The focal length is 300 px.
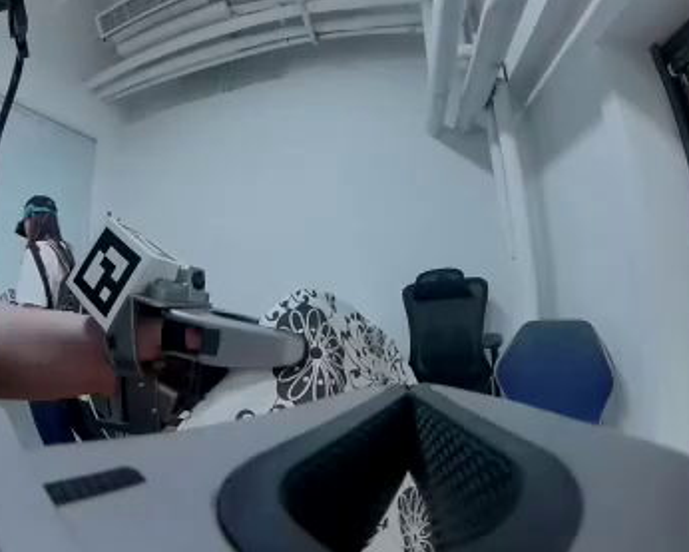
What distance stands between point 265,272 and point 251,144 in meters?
0.96

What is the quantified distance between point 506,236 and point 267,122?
1.86 m

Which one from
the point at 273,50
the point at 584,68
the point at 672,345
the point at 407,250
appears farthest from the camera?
the point at 273,50

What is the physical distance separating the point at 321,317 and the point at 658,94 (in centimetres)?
127.9

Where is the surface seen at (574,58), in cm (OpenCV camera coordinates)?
(88.5, -86.1, 78.3)

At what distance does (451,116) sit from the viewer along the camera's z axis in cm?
165.4

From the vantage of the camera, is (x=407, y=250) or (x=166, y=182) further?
(x=166, y=182)

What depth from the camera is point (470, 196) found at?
5.910 feet

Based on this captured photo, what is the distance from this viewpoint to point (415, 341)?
1.74 meters

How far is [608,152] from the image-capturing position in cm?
74.4

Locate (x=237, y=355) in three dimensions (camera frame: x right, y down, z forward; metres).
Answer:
(-0.084, 0.063, 0.235)

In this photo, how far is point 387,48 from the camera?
189.1cm

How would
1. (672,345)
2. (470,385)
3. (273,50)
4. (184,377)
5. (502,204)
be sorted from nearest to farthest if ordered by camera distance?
(184,377)
(672,345)
(502,204)
(470,385)
(273,50)

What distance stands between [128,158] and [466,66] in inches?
113.10

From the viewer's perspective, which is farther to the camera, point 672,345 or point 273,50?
point 273,50

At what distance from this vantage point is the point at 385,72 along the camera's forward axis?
1.90m

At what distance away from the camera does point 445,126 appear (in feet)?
5.97

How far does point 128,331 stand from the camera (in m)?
0.21

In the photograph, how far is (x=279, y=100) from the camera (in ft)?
6.83

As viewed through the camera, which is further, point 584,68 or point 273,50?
point 273,50

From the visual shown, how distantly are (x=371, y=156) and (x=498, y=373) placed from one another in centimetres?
155.2

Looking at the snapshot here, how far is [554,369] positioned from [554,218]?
2.558 ft

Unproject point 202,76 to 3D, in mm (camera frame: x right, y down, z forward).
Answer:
(-1312, -1676, 2243)
